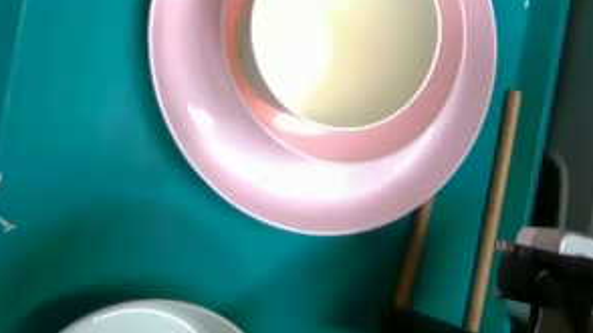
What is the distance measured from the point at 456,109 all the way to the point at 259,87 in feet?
0.50

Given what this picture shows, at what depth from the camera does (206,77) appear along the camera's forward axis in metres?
0.31

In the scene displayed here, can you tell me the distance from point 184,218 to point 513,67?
20.9 centimetres

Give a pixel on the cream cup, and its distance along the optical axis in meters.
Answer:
[343, 25], 0.262 meters

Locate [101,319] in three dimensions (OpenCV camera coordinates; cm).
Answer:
(-9.2, 7.2, 30.5)

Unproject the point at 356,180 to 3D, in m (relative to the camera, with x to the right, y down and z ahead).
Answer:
(0.030, 0.007, 0.345)

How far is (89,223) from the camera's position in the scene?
1.006 ft

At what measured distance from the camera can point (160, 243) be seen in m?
0.32

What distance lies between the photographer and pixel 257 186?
32.4cm

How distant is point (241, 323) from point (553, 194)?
0.621ft

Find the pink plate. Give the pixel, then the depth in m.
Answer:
[210, 130], 0.315 m

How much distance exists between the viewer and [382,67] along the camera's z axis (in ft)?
0.87

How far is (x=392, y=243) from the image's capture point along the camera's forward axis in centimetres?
36.8

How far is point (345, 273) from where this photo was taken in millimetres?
359

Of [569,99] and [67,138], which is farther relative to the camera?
[569,99]

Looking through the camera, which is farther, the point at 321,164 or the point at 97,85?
the point at 321,164

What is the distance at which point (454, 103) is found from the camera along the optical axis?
1.172 ft

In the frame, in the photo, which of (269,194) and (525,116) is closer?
(269,194)

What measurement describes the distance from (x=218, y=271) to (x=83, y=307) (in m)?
0.07
